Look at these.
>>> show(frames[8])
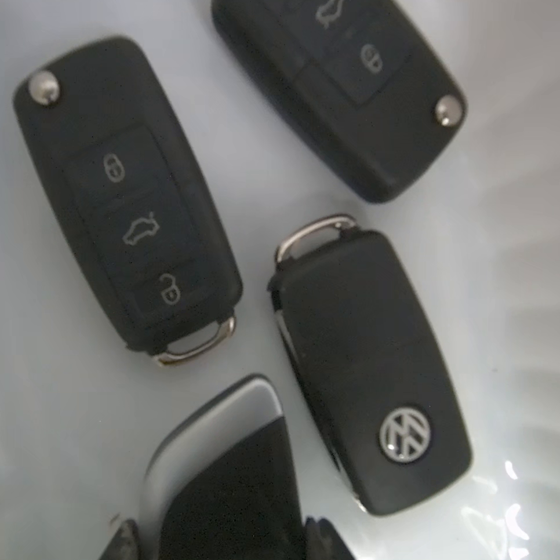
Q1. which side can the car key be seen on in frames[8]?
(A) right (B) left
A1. (B) left

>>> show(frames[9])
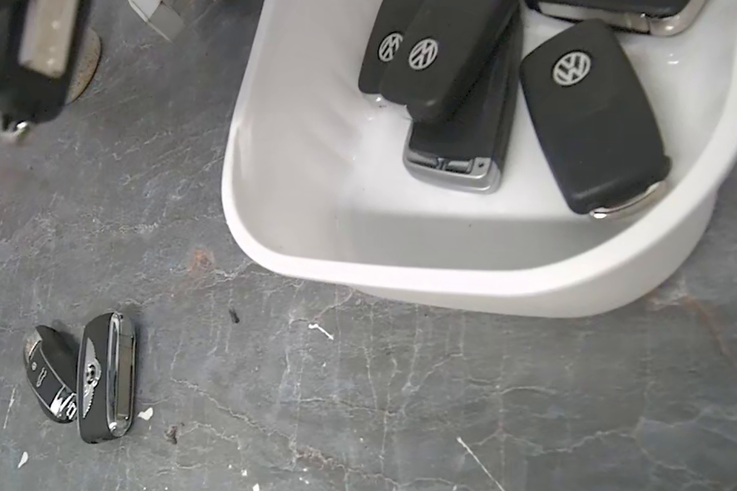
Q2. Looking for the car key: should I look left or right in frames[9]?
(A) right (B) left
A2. (A) right

